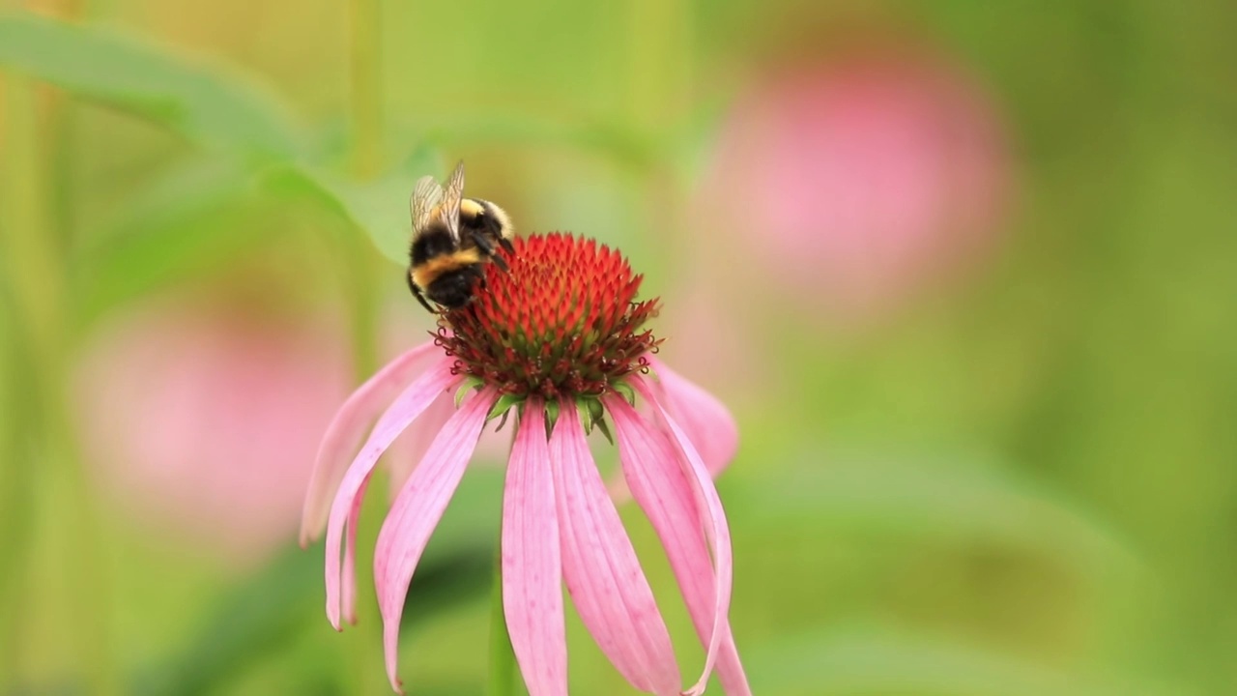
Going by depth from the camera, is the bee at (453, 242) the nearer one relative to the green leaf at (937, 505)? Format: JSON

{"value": true}

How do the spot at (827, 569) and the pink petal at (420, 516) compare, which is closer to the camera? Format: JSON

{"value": "pink petal at (420, 516)"}

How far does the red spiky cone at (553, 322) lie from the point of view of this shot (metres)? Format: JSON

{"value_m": 0.267}

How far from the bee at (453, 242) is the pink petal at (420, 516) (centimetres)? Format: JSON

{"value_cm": 5.0}

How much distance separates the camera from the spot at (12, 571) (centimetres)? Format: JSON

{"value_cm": 33.5}

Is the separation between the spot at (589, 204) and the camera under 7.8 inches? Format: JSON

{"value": false}

